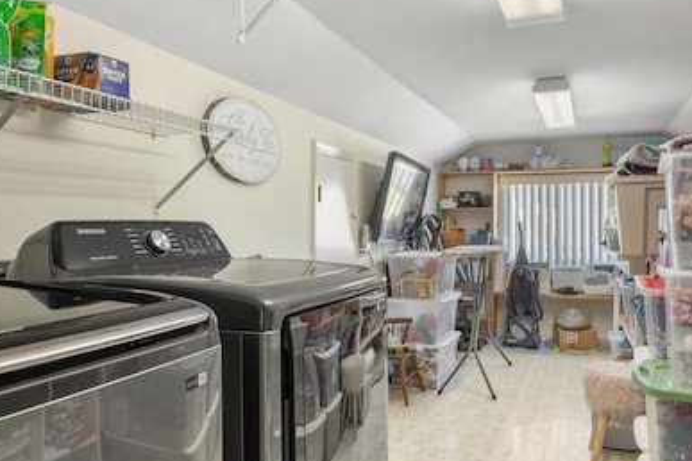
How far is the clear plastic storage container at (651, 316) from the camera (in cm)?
221.5
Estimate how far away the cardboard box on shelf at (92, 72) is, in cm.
152.0
